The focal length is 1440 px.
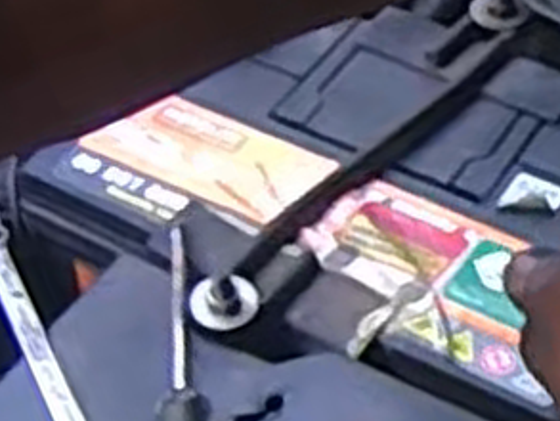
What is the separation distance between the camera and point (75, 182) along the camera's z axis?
0.594 metres

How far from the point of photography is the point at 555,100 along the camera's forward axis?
2.022 ft

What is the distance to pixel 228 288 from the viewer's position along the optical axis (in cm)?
53.5

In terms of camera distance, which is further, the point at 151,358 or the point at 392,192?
the point at 392,192

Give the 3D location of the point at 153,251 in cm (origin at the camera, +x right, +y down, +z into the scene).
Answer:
(-5.0, 1.6, 56.5)

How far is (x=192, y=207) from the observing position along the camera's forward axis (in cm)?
57.5

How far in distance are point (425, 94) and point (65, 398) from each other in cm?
20.9

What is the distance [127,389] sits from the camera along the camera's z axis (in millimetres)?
506

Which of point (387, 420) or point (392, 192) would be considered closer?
point (387, 420)

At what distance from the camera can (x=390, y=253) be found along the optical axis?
0.557 m

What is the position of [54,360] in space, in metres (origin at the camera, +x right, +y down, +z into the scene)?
(-0.082, 0.055, 0.520)

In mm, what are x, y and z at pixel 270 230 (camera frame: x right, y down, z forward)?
(-4, 8, 563)

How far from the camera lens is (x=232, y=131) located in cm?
60.8

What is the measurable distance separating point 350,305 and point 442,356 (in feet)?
0.131

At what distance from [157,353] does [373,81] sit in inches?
6.82

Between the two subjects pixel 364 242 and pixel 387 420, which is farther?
pixel 364 242

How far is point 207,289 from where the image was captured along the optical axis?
536mm

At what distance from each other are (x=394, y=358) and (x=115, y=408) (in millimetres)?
104

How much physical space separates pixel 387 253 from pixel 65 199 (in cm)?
13.7

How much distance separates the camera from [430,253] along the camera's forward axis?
21.90 inches

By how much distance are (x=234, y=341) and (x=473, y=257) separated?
99 millimetres
